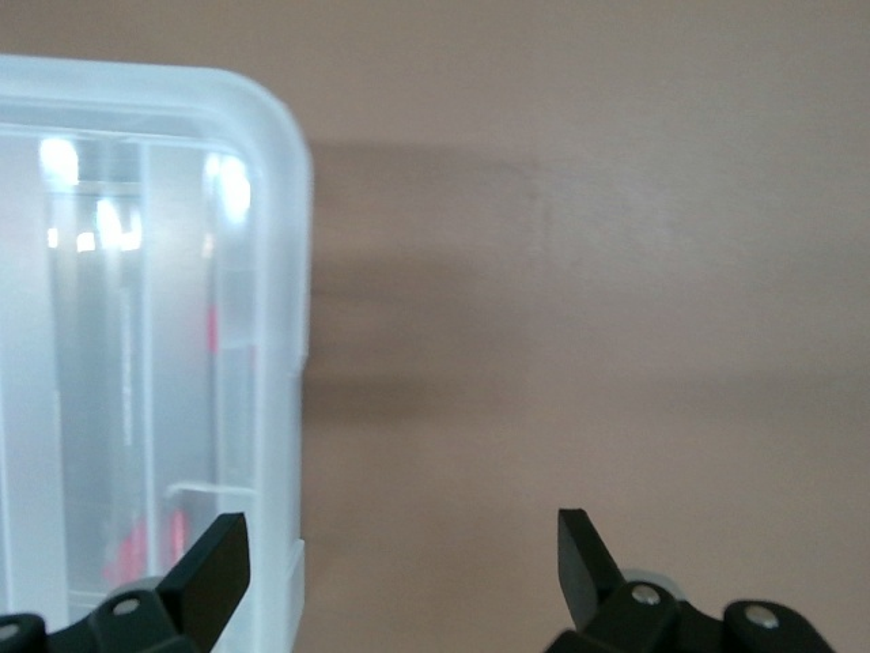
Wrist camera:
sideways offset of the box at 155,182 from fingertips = Left by 17.1 centimetres.
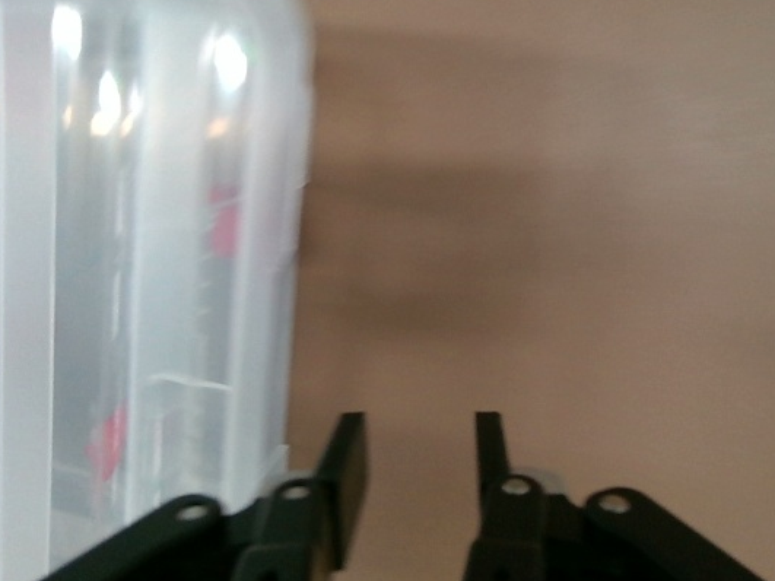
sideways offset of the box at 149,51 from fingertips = Left by 18.3 centimetres.
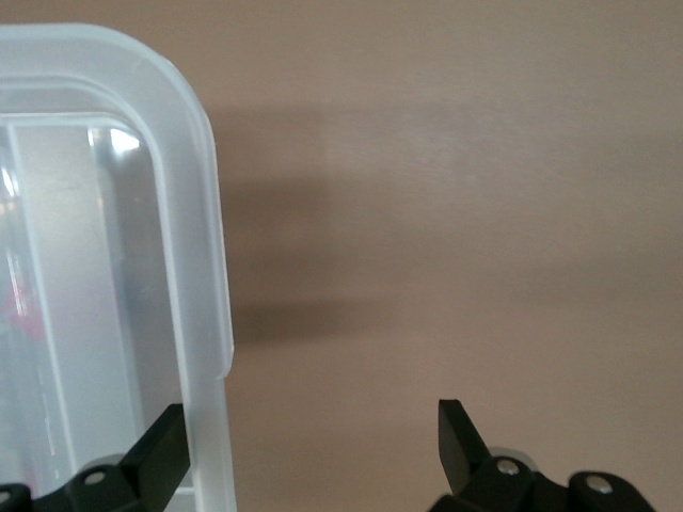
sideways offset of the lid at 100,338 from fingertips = Left by 13.8 centimetres.
